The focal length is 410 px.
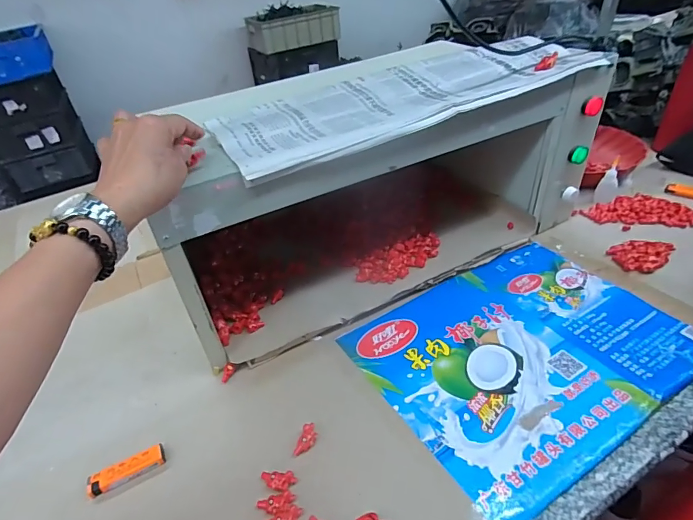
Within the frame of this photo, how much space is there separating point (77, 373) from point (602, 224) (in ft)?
2.907

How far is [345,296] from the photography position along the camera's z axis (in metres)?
0.644

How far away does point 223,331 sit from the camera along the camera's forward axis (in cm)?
58.6

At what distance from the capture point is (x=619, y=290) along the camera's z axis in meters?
0.627

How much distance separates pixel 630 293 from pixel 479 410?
31.4 centimetres

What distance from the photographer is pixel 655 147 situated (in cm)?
94.4

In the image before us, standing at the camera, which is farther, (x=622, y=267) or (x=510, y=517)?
(x=622, y=267)

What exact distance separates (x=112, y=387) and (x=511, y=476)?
50.3 cm

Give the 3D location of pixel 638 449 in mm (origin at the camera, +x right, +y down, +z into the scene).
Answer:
(309, 201, 457)

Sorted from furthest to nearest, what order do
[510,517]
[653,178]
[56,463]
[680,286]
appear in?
[653,178] > [680,286] > [56,463] > [510,517]

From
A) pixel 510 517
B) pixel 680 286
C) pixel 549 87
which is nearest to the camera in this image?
pixel 510 517

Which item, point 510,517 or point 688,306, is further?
point 688,306

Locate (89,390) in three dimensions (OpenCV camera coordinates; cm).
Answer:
(-34.7, 17.6, 53.9)

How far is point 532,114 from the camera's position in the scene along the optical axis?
0.600 metres

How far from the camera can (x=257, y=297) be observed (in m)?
0.641

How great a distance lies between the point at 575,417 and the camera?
47.9 centimetres

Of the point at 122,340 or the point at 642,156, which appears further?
the point at 642,156

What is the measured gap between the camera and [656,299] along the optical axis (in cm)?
61.8

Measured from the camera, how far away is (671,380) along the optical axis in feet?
1.669

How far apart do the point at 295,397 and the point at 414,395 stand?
0.484 feet

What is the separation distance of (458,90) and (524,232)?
29.5 cm

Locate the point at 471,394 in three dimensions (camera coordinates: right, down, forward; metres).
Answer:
(0.150, 0.163, 0.511)

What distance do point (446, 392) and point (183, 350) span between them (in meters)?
0.373
